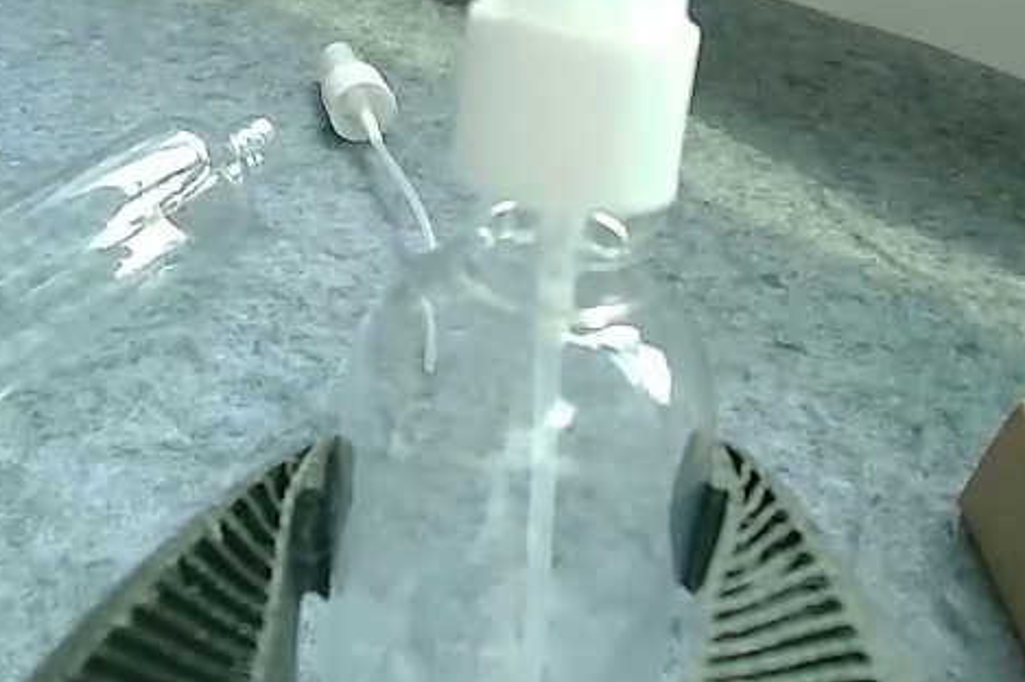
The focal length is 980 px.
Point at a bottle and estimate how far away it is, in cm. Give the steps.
Position in the image: (488, 654)
Opposite edges: (337, 493), (690, 519)
Size in the image = sqrt((690 - 337)^2 + (519 - 493)^2) = 354 px
True size ≈ 3.8 cm
Distance = focal length * true size / size in the image = 980 * 3.8 / 354 = 10.5 cm
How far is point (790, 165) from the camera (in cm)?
35.3
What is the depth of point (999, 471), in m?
0.228
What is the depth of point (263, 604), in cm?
9.3
